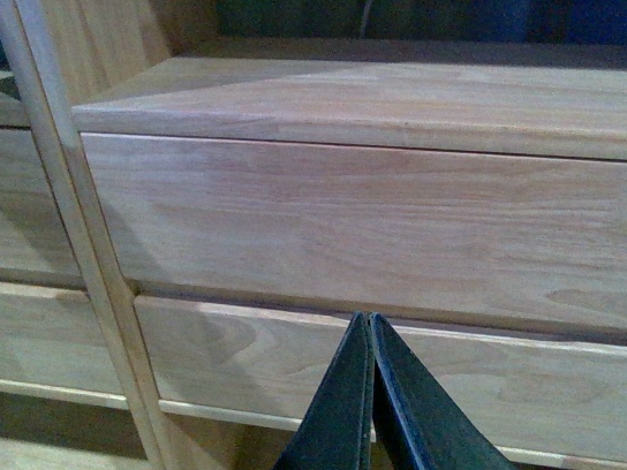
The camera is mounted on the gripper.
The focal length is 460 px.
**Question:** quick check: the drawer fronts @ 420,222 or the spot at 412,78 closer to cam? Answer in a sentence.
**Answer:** The nearer to the camera, of the drawer fronts @ 420,222 and the spot at 412,78, is the drawer fronts @ 420,222.

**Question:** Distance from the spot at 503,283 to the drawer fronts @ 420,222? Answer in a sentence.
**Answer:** A string stretched from the drawer fronts @ 420,222 to the spot at 503,283 would measure 8.2cm.

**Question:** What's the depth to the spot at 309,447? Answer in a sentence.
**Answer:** Along the camera's viewing axis, the spot at 309,447 is 6.3cm out.

